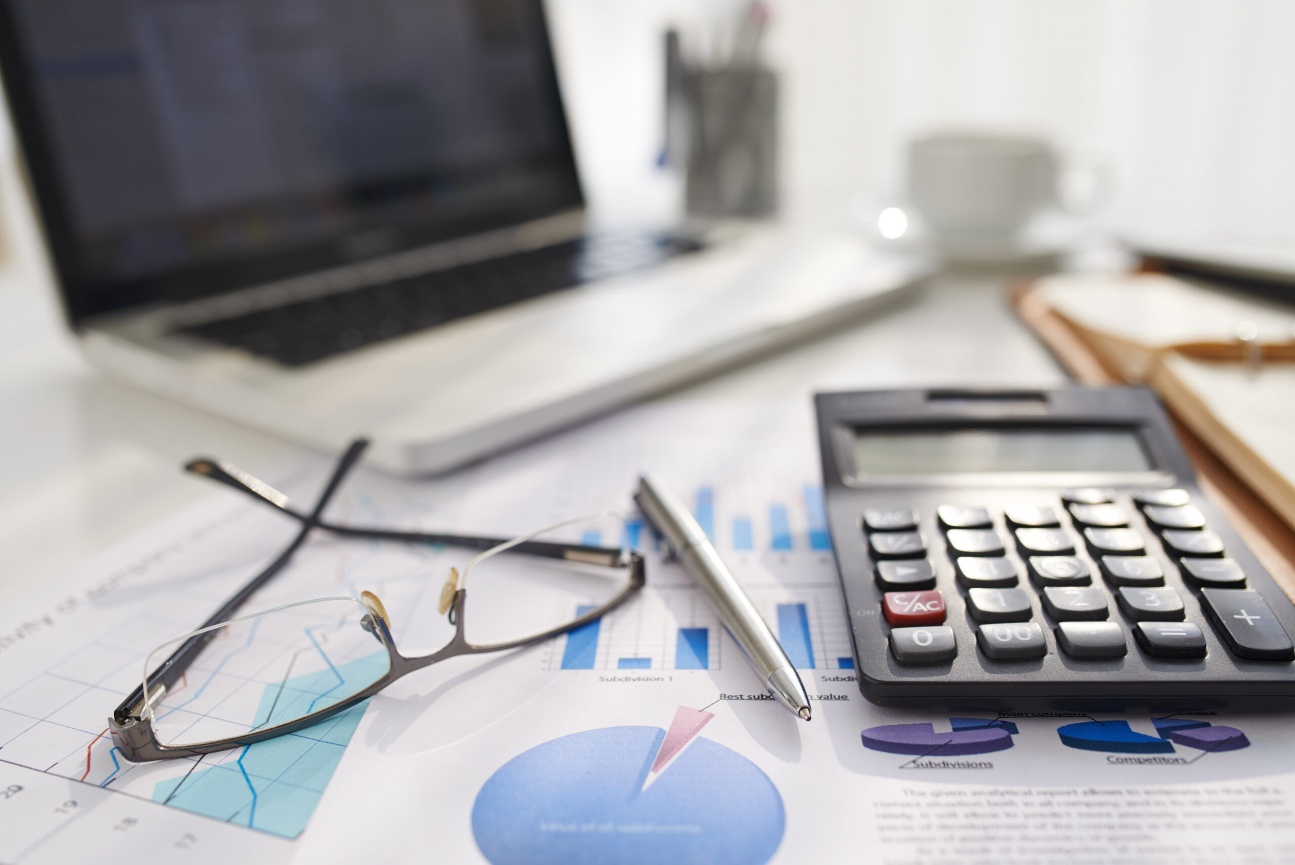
the laptop keyboard at (x=430, y=299) ↔ point (x=307, y=736) distance	23 centimetres
range to the silver ballpoint pen at (x=723, y=593)	30 centimetres
foreground pick, the eyeglasses at (x=315, y=637) vs the laptop keyboard at (x=430, y=299)	The eyeglasses
